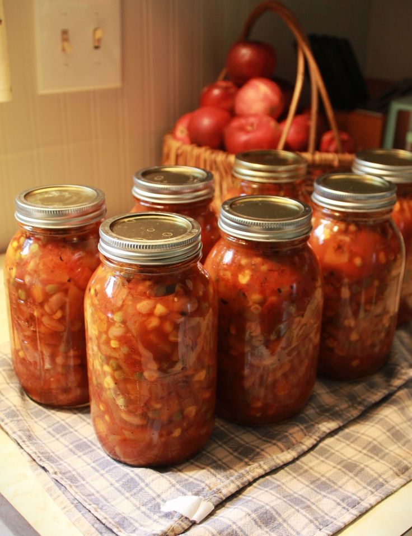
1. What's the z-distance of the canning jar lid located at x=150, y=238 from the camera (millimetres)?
668 millimetres
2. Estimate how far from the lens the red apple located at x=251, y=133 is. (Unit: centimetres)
101.9 centimetres
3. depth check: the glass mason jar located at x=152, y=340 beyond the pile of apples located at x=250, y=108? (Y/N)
N
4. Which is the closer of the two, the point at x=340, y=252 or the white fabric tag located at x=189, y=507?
the white fabric tag located at x=189, y=507
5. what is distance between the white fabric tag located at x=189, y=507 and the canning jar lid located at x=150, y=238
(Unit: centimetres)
20.0 centimetres
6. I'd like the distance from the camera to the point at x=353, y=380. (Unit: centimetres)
83.9 centimetres
